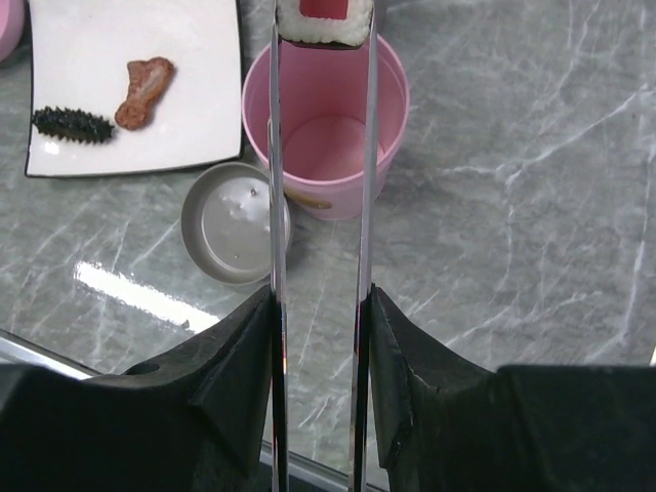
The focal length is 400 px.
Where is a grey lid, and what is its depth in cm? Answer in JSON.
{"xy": [223, 222], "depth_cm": 39.6}
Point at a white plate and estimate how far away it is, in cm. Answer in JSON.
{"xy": [85, 40], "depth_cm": 40.9}
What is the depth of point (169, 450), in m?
0.059
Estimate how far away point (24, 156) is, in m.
0.412
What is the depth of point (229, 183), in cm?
38.9
